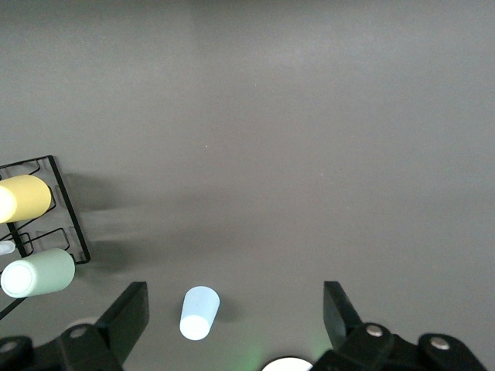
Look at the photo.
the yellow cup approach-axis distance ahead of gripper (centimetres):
29.9
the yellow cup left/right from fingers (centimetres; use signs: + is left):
+33.1
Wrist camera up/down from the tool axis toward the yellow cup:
up
